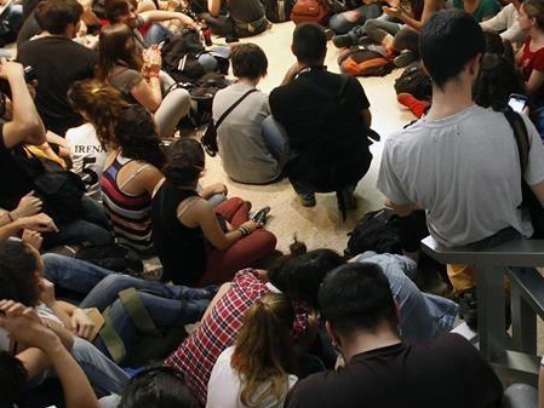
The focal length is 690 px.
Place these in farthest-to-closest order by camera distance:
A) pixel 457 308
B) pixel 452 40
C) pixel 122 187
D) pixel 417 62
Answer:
pixel 417 62
pixel 122 187
pixel 457 308
pixel 452 40

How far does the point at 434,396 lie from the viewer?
1641 mm

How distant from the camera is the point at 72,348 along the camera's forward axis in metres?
2.73

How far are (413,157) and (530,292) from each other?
59 centimetres

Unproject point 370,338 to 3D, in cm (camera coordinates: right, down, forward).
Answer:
(26, 35, 180)

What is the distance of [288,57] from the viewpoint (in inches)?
267

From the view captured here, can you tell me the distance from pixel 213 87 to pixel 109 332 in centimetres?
315

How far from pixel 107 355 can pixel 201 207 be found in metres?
0.78

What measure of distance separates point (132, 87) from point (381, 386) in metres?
3.57

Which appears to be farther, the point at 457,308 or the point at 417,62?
the point at 417,62

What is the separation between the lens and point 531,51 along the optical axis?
165 inches

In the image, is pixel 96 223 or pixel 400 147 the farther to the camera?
pixel 96 223

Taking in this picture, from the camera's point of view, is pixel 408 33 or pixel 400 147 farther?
pixel 408 33

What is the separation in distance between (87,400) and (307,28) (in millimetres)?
2548

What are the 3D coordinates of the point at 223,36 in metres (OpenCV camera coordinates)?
(-0.46, -1.72, 7.22)

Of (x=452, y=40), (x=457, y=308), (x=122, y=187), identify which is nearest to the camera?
(x=452, y=40)

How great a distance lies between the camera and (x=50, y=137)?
4.96m

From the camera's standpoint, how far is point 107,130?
12.9 ft

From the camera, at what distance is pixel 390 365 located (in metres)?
1.68

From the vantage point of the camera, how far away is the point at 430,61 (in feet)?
7.10

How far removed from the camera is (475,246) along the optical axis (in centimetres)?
219

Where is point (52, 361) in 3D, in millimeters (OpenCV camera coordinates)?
(-670, 496, 2464)

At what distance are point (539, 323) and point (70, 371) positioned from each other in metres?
2.12
